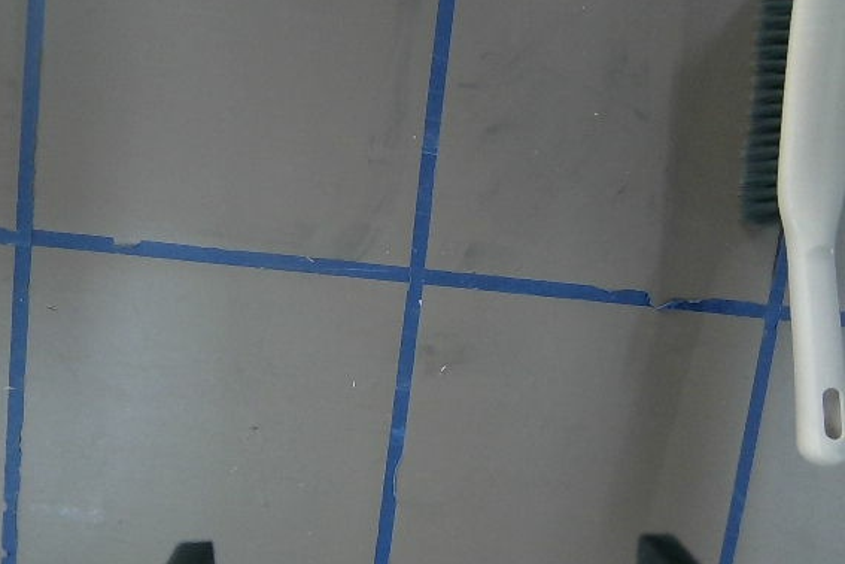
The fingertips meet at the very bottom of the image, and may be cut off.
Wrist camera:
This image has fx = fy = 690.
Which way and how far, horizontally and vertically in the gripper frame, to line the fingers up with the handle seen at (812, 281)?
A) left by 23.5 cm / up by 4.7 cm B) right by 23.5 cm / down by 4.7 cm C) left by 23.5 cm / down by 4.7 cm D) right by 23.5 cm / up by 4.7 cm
D
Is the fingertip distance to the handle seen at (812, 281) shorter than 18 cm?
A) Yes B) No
B
